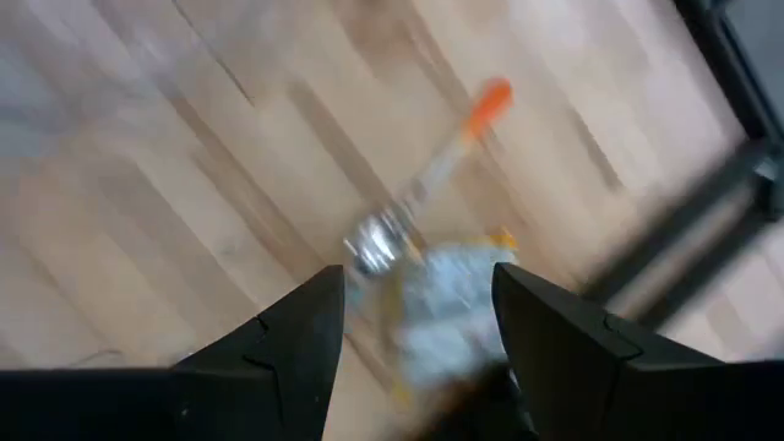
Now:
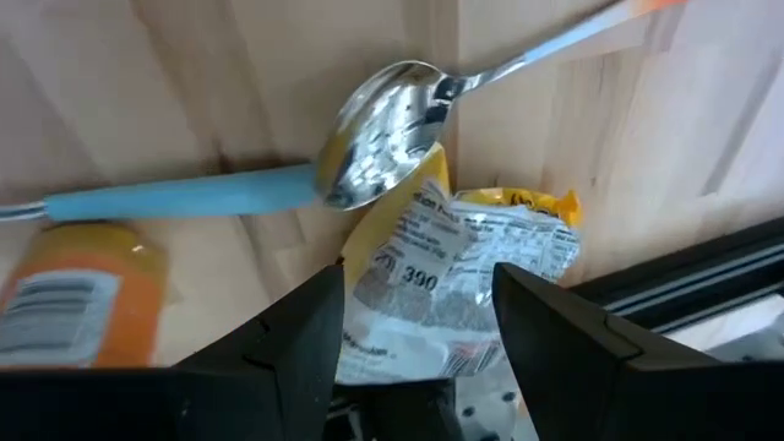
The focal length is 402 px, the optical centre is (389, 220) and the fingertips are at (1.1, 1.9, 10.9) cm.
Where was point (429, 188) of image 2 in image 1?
[411, 260]
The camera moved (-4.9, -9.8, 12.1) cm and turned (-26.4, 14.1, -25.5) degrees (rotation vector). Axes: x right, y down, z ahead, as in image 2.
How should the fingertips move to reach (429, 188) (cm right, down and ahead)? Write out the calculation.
Same point in image 1: (411, 260)
Lens distortion: small
Corrected for the turn = (411, 260) rotated by (26.4, -14.1, 25.5) degrees = (334, 55)
Disparity in y = 55 - 188 = -133 px
Pixels from centre = 55 - 220 = -165 px
Depth = (focal length · move down - pixels from centre · move ahead) / disparity = (402 · (-9.8) - (-165) · 12.1) / (-133) = (-3939.6 - (-1996.5)) / (-133) = -1943.1 / (-133) = 14.6 cm
Right of the camera = (x - centre x) · depth / focal length = (429 - 389) · 14.6 / 402 = 1.5 cm
Down from the camera = (y - centre y) · depth / focal length = (188 - 220) · 14.6 / 402 = -1.2 cm
Offset = (right, down, depth) - fingertips = (1.5, -1.2, 14.6) - (1.1, 1.9, 10.9) = (0.4, -3.1, 3.7) cm
If I closed now, would that point be between the fingertips? no
